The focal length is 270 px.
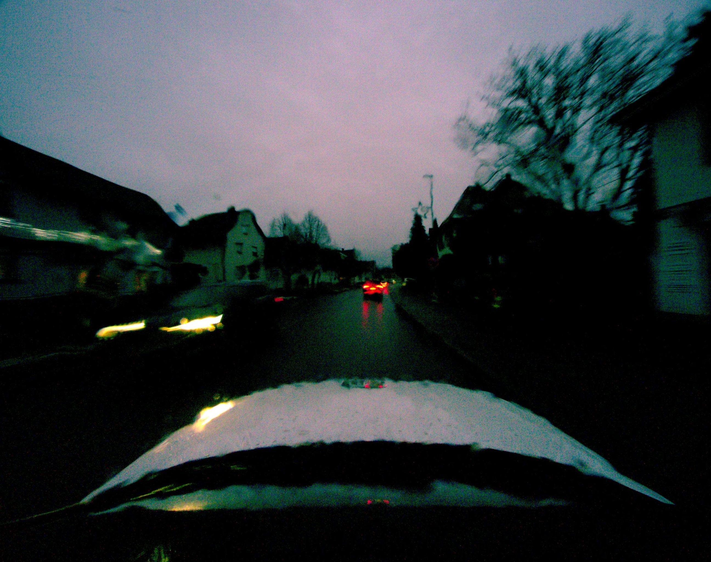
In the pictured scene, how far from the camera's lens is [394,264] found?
142ft

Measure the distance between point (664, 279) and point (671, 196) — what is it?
2340 millimetres

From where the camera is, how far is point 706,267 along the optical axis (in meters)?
6.87

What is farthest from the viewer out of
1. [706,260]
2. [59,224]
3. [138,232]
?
[138,232]

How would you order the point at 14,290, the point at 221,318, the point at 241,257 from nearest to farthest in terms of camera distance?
the point at 221,318, the point at 14,290, the point at 241,257

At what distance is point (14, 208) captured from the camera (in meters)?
11.6

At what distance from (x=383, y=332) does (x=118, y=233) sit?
60.6 ft

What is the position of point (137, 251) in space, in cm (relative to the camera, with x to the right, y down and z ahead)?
(-1506, -185, 1797)

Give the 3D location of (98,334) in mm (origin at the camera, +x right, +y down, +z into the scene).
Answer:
(-8220, 1698, 8341)

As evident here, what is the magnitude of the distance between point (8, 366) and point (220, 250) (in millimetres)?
27481

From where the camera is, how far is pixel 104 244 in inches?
616

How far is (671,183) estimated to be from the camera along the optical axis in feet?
24.8

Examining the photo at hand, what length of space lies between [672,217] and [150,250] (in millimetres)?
26245

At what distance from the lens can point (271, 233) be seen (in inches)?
1161

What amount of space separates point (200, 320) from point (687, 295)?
40.3 ft

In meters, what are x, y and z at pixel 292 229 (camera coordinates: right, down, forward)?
(-7.25, -5.25, 28.39)

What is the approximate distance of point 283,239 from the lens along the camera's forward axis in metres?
28.7

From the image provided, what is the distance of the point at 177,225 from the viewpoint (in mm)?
21115

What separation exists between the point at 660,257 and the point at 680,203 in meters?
1.54

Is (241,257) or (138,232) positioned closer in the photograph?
(138,232)

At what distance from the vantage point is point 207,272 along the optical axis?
3065cm

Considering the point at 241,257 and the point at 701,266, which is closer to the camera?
the point at 701,266

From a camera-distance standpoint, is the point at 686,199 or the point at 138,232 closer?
the point at 686,199
